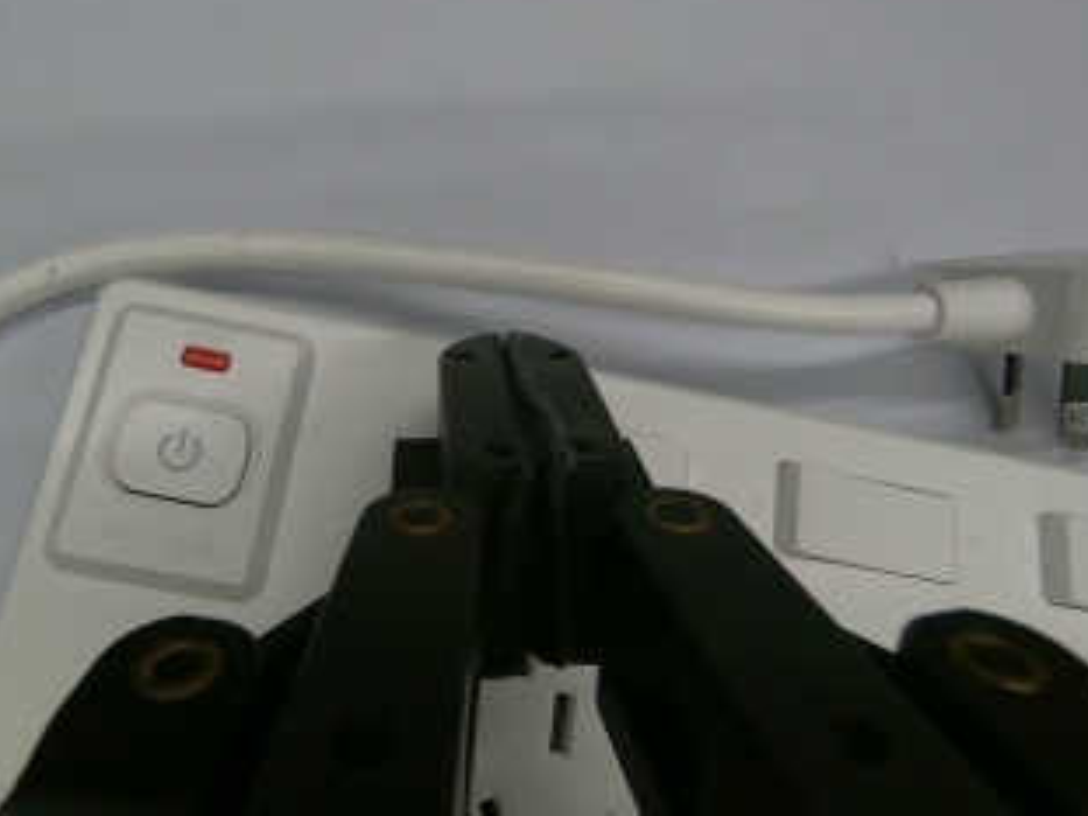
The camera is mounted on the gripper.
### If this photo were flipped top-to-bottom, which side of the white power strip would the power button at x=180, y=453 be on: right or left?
Left

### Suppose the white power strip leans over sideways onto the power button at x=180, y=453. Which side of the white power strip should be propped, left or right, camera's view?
Left

